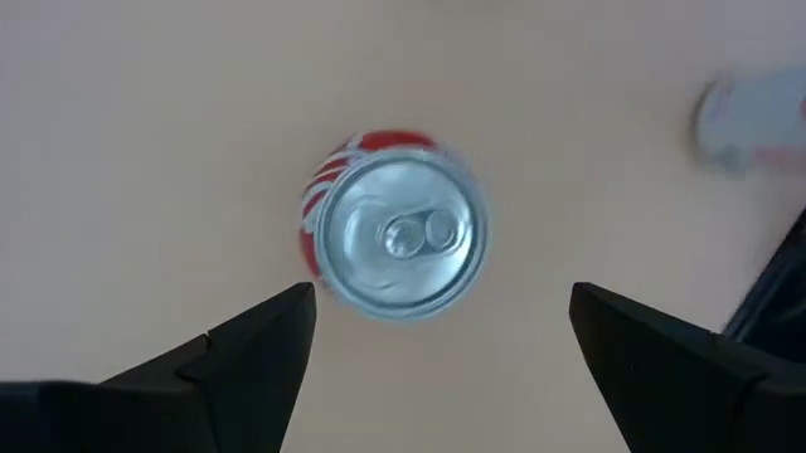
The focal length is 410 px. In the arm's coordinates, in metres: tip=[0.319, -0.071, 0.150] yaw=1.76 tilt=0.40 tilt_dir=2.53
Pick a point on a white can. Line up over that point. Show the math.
White can: pixel (751, 115)
Going straight down, the gripper lands at: (356, 247)
Offset right in the picture ≈ 0.215 m
Offset up in the picture ≈ 0.077 m
Picture right, in the arm's axes = (cos(yaw), sin(yaw)) = (cos(1.76), sin(1.76)) = (-0.188, 0.982)
Picture up, in the arm's axes = (-sin(yaw), cos(yaw)) = (-0.982, -0.188)
Move = offset right * picture right + offset up * picture up = 0.215 * (-0.188, 0.982) + 0.077 * (-0.982, -0.188) = (-0.116, 0.197) m
Target = tip + move = (0.319, -0.071) + (-0.116, 0.197) = (0.203, 0.126) m
Length of the move = sqrt((-0.116)^2 + 0.197^2) = 0.229 m
Lined up before moving (within 0.02 m)? 0.229 >= 0.02, so no
